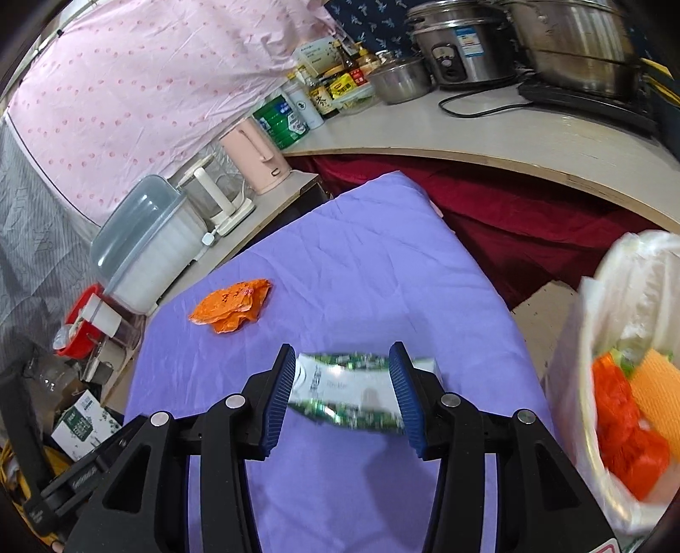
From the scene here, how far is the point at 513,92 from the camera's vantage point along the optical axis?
36.4 centimetres

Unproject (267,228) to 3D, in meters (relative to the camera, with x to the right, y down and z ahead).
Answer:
(-0.192, -0.150, 0.654)

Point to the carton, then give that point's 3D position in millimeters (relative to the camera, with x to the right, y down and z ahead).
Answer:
[346,394], at (3, 78, 179)

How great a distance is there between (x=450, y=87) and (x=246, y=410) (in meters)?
0.745

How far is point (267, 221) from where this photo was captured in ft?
2.100

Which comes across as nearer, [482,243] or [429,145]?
[429,145]

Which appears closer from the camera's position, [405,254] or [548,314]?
[405,254]

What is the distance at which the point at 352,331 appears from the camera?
0.842 feet

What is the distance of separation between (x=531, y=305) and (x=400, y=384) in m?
0.431

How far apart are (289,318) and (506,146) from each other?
0.363m

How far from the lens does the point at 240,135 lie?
63.1cm

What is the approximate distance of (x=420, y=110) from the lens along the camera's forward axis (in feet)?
1.586

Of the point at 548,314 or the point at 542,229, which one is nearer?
the point at 542,229

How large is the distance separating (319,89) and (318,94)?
0.021m

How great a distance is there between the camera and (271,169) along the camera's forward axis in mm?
735

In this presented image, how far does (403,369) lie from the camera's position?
9.5 centimetres

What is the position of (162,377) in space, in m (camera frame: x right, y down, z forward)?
(-0.320, 0.163, 0.369)

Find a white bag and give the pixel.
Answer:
(611, 340)

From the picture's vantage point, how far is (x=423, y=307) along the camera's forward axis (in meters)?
0.236
